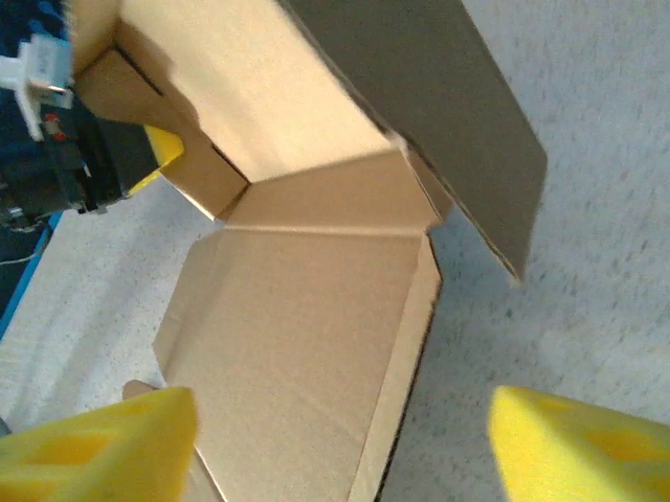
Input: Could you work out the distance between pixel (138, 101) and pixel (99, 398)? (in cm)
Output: 30.7cm.
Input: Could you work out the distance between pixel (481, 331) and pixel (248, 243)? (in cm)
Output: 18.5cm.
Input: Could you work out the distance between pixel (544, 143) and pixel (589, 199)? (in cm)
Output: 4.8cm.
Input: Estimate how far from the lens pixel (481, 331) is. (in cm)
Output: 23.9cm.
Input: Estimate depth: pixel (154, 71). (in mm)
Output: 318mm.
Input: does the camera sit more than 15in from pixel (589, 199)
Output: No.
